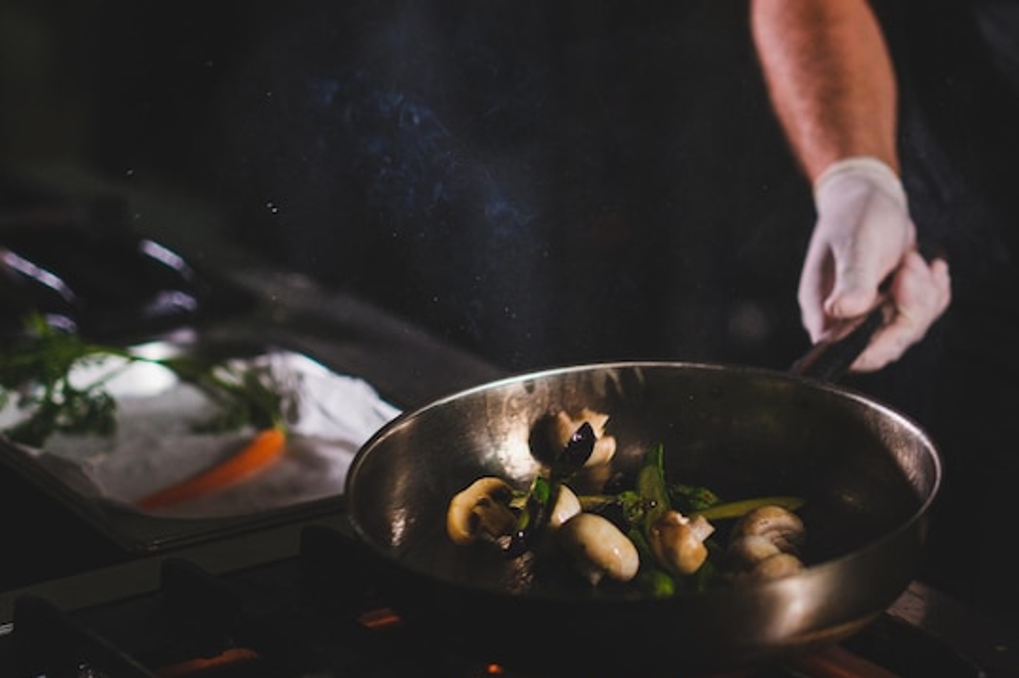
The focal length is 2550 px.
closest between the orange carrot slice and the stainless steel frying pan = the stainless steel frying pan
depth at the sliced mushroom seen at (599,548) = 4 ft
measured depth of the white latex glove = 5 ft
